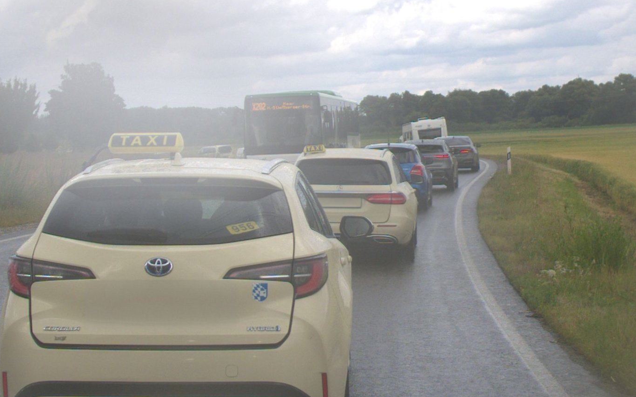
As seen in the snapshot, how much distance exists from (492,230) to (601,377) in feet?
56.8

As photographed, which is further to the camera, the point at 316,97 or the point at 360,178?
the point at 316,97

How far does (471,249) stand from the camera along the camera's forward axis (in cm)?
2275

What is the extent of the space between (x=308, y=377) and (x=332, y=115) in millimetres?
45047

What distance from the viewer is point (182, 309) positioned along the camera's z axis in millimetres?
7158

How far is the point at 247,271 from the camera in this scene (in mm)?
7200

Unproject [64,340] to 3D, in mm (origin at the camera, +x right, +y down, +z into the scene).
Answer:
(-1135, 632, 7128)

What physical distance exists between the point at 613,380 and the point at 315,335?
3.66 m

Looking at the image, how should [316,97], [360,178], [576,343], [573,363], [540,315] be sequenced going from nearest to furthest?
[573,363]
[576,343]
[540,315]
[360,178]
[316,97]

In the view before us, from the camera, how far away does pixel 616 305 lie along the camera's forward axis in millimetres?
14260

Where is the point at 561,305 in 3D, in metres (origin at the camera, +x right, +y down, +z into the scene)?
(2.19, 0.95, 14.36)

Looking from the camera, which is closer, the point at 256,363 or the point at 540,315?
the point at 256,363

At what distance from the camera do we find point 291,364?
23.4 ft

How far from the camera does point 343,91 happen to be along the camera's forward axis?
55.6 metres

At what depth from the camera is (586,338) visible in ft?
39.7

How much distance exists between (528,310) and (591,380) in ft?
14.3

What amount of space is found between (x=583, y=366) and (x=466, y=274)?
7496 mm

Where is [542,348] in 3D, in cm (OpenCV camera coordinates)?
(169, 112, 1203)

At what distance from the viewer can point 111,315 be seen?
23.5 feet

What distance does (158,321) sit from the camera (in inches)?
282

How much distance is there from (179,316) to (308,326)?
588 millimetres

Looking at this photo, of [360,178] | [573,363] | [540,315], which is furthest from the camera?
[360,178]

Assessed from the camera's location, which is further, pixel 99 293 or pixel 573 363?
pixel 573 363
